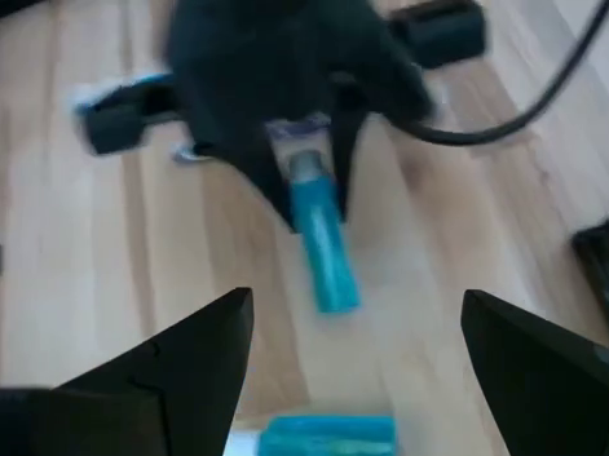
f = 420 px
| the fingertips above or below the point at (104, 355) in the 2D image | above |
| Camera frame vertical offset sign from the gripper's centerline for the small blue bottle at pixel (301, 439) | down |
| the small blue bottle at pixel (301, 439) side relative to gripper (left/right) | left |
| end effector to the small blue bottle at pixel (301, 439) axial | 7 centimeters |
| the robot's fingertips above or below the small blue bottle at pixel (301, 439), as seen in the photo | above |
